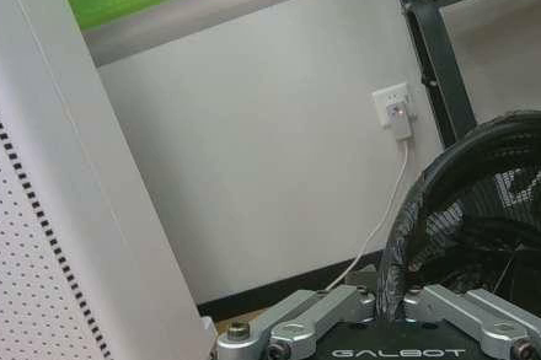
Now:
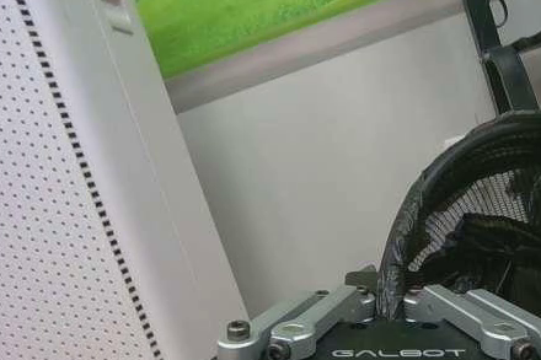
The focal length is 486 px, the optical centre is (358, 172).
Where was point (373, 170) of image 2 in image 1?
[303, 122]
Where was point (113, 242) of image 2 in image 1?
[28, 186]
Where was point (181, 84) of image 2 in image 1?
[101, 35]
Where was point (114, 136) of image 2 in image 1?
[25, 79]
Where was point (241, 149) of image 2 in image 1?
[169, 102]
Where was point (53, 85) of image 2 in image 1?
out of view
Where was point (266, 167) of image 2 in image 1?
[195, 121]
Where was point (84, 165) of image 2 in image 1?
out of view
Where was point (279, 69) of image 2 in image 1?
[205, 20]
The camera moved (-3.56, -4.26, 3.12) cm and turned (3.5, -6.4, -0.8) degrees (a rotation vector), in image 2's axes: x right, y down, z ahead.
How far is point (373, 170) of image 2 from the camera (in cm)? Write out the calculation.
Same point in image 1: (303, 122)
Lens distortion: small
With the camera's turn undone = (303, 122) rotated by (-3.5, 6.4, 0.8) degrees = (358, 152)
Shift in y = 152 − 170 = -18 px
Pixels from centre = 152 − 172 = -20 px
Depth = (focal length × move down − pixels from centre × move ahead) ÷ shift = (486 × (-4.26) − (-20) × 3.12) ÷ (-18) = (-2070.36 − (-62.4)) ÷ (-18) = -2007.96 ÷ (-18) = 111.6 cm
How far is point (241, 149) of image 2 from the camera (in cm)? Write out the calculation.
Same point in image 1: (169, 102)
Lens distortion: small
With the camera's turn undone = (169, 102) rotated by (-3.5, 6.4, 0.8) degrees = (231, 132)
Shift in y = 132 − 149 = -17 px
Pixels from centre = 132 − 172 = -40 px
Depth = (focal length × move down − pixels from centre × move ahead) ÷ shift = (486 × (-4.26) − (-40) × 3.12) ÷ (-17) = (-2070.36 − (-124.8)) ÷ (-17) = -1945.56 ÷ (-17) = 114.4 cm
